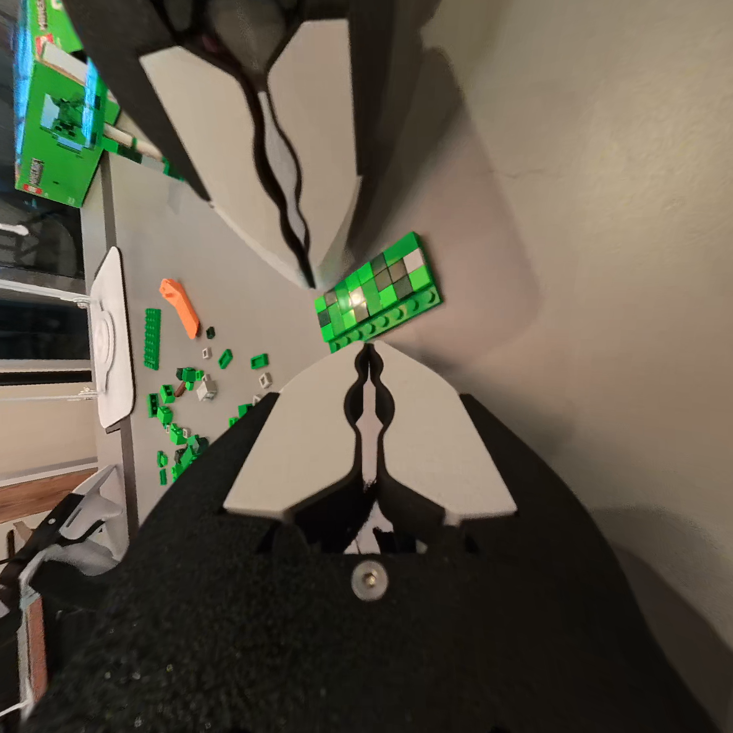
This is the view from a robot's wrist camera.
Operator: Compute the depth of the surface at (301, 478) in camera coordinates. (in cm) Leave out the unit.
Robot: 7.0
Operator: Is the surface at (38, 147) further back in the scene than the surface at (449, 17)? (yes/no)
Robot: Yes.
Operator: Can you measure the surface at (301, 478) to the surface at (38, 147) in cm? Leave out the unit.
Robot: 64.3
